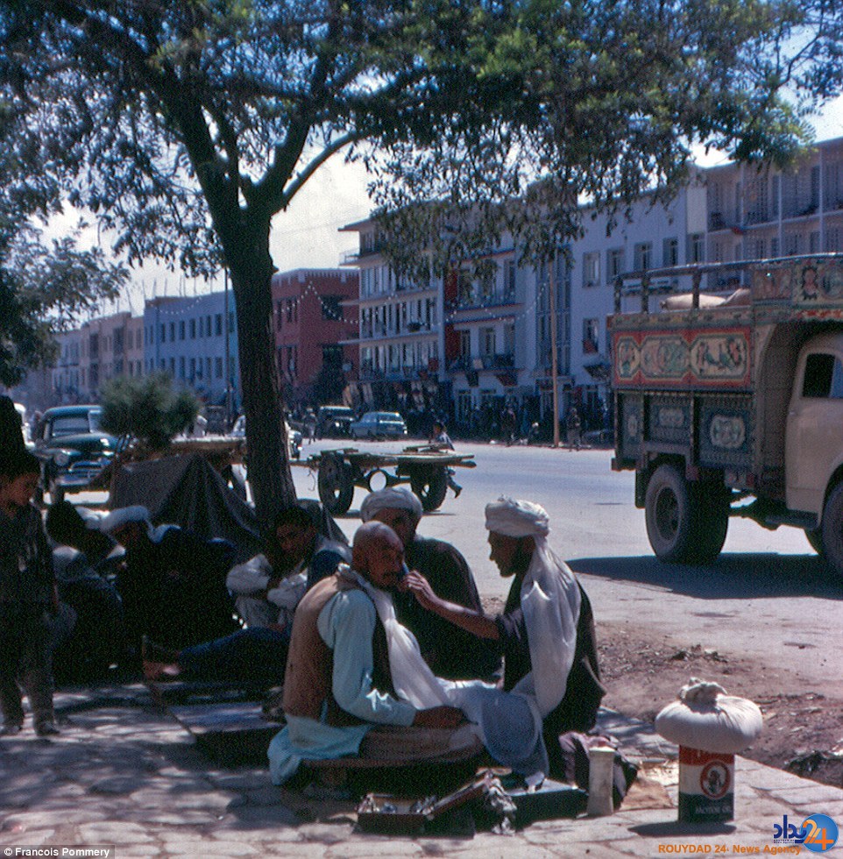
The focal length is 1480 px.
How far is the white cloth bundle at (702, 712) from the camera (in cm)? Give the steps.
Opposite edges: (654, 720), (763, 720)
Real size ≈ 38.8 cm
Size in the image = 763 - 654 = 109 px
Depth = focal length * real size / size in the image = 1480 * 38.8 / 109 = 526.8 cm
